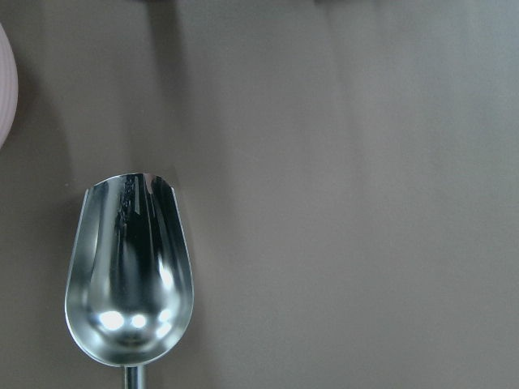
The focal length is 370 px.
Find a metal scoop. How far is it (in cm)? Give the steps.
Position in the image: (130, 284)
Edges: (67, 281), (192, 281)
Apparent span = 192 - 67 = 125 px
Real span ≈ 9.4 cm
Distance from the camera = focal length × real span / apparent span = 370 × 9.4 / 125 = 27.8 cm
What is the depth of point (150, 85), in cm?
31.5
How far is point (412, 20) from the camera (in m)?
0.322
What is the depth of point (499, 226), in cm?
33.6
